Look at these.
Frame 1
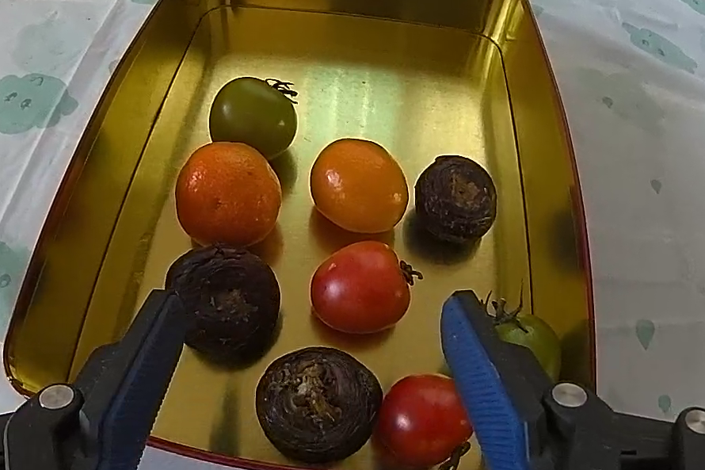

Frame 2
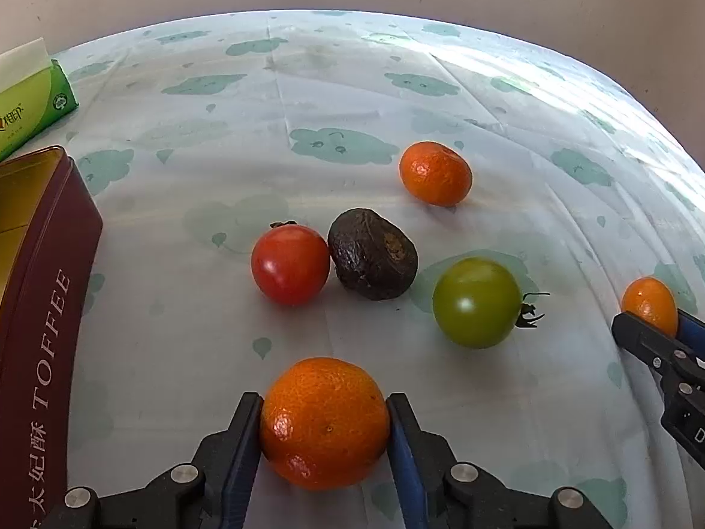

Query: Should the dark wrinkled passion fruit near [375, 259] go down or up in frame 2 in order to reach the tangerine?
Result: Down
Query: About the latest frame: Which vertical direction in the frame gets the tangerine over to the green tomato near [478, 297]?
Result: Up
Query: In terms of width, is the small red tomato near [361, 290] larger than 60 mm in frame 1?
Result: Nope
